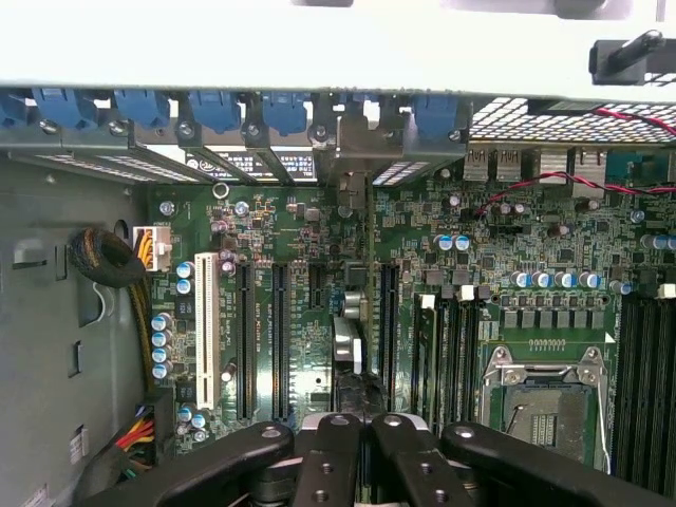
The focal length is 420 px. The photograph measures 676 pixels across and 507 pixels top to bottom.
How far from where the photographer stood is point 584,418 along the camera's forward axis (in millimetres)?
246

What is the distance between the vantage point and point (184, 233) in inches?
9.19

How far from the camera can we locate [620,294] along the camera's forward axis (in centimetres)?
24.2

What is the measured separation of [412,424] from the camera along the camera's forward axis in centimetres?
10.8

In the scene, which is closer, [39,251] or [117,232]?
[39,251]

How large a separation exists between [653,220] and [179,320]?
282mm

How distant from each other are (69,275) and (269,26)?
0.475 ft

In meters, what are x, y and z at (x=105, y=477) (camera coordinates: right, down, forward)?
(-0.103, 0.098, 0.183)

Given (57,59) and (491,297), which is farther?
(491,297)

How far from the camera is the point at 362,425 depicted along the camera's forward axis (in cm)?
11.2

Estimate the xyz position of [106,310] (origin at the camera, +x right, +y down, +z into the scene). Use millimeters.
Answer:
(-108, 24, 194)

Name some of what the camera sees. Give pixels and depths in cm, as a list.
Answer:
- processor socket (543, 395): 24.4 cm
- gpu (352, 335): 18.1 cm

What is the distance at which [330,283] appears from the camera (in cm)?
23.8

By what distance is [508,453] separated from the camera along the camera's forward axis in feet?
0.298

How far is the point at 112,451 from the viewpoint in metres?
0.191

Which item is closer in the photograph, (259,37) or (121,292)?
(259,37)

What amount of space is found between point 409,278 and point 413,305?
0.053 feet

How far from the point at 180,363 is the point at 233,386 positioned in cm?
3.3
